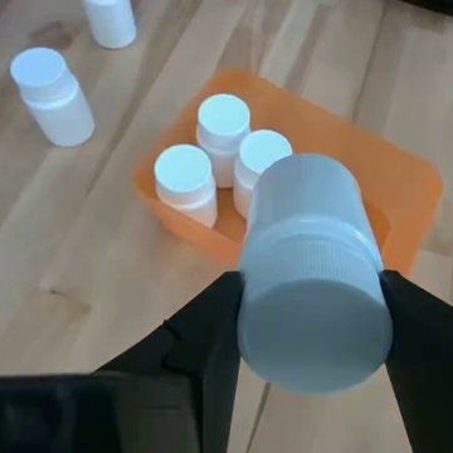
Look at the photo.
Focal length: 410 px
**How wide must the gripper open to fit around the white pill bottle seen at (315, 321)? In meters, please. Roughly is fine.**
0.03 meters or so.

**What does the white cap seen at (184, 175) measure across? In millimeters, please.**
Around 34 millimeters across.

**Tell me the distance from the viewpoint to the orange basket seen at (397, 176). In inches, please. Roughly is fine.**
Roughly 12 inches from the viewpoint.

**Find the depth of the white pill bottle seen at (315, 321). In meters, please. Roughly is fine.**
The depth is 0.09 meters.

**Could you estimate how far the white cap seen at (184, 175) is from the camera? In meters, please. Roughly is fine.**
Its depth is about 0.26 meters.

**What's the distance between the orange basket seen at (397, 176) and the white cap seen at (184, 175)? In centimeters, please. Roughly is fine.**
It's about 16 centimeters.

